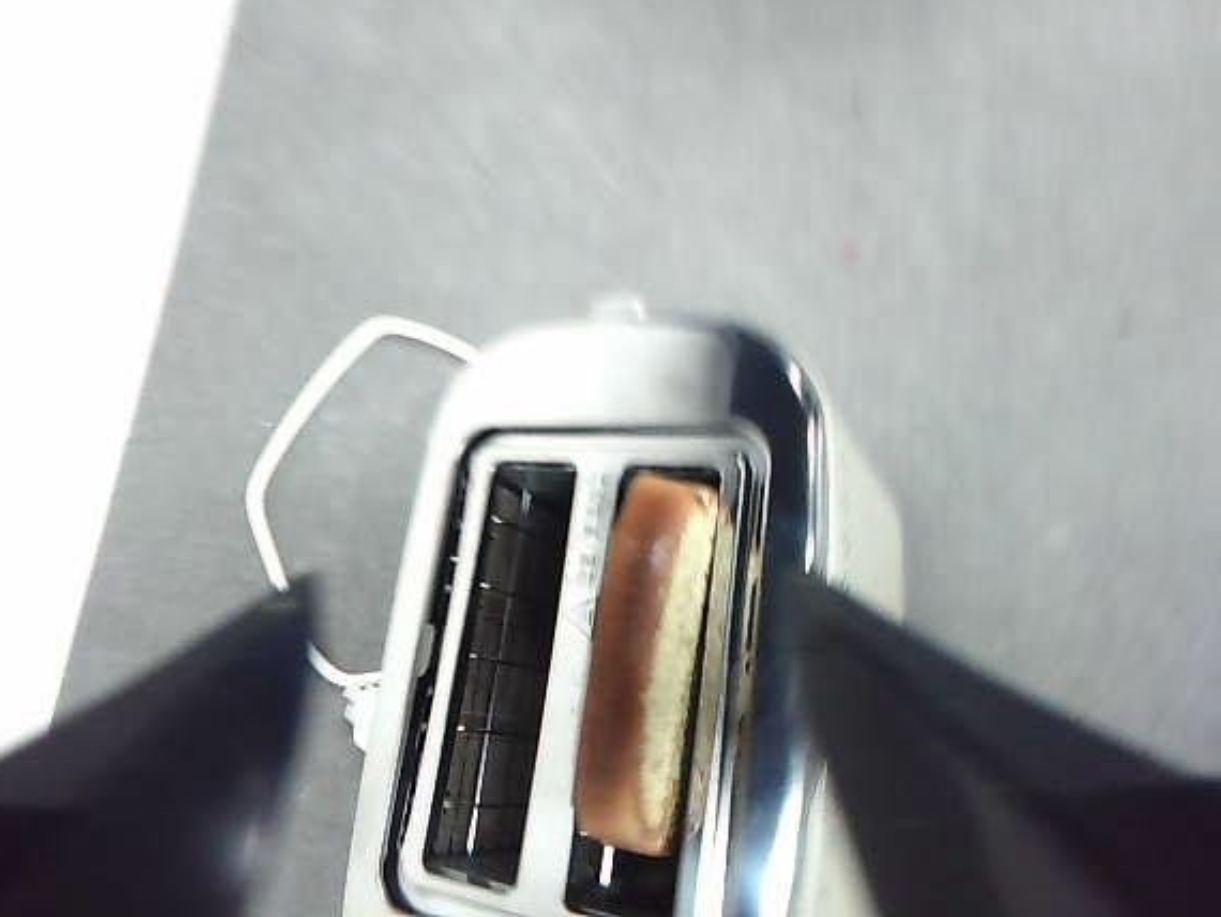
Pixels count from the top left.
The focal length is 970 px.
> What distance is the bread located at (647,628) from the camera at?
27.4 centimeters
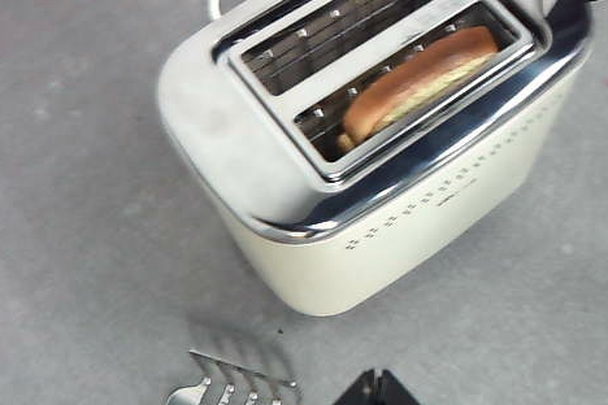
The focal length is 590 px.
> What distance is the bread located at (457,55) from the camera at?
32.4 centimeters
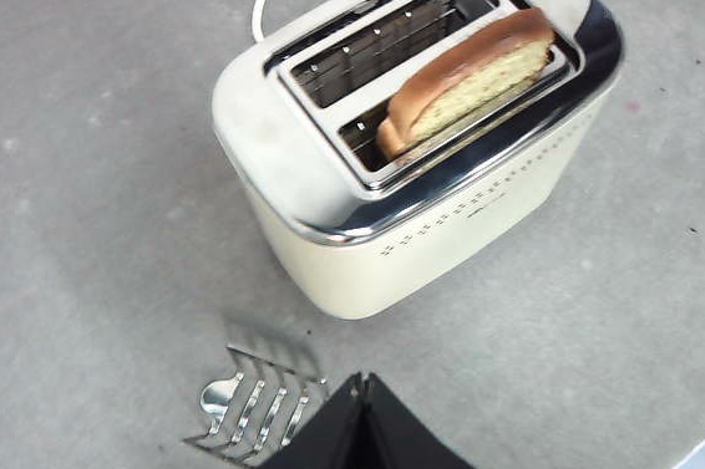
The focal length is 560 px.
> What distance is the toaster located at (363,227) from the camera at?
30.7 centimeters
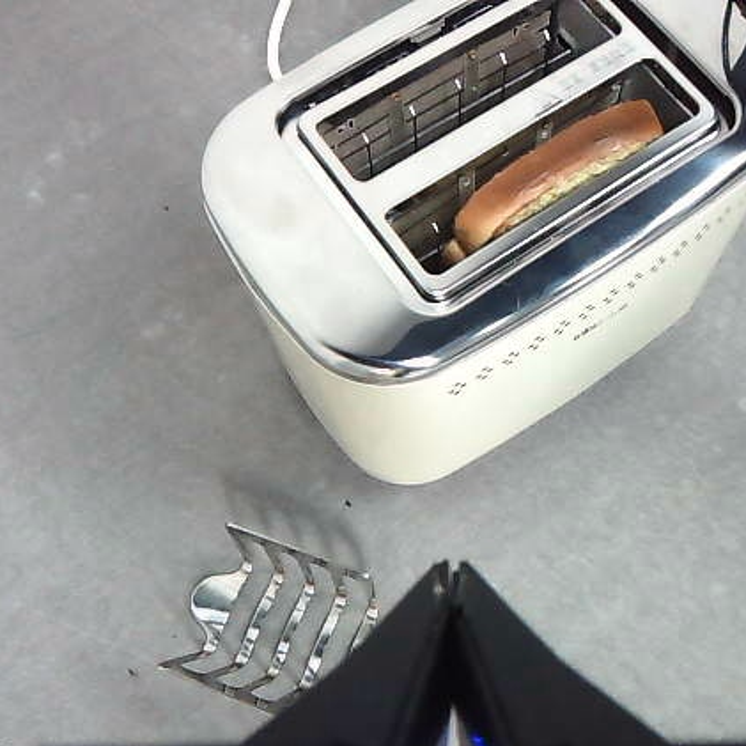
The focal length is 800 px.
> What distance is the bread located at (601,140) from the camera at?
32.2 centimeters
